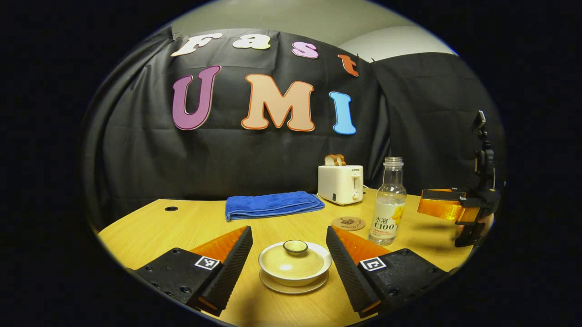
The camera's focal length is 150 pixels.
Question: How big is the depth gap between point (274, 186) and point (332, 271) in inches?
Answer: 18 inches

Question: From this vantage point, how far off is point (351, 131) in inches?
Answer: 28 inches

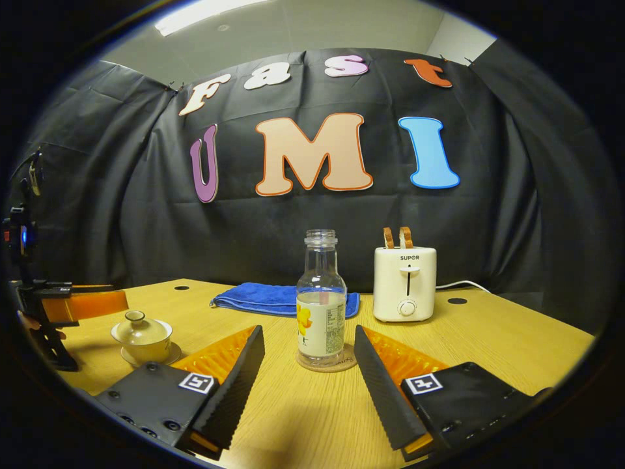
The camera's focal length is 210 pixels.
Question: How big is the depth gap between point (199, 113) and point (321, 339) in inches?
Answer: 20 inches

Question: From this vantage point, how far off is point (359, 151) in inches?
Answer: 23 inches

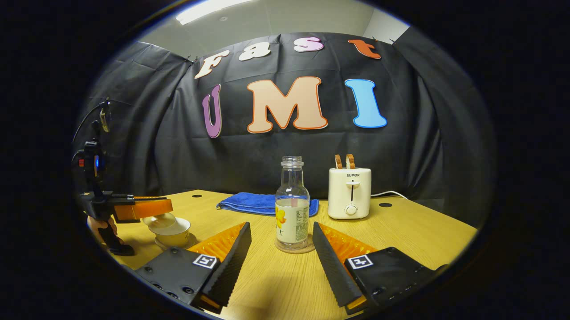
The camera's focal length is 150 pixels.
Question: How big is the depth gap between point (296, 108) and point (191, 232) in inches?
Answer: 13 inches

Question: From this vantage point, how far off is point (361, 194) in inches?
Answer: 13 inches

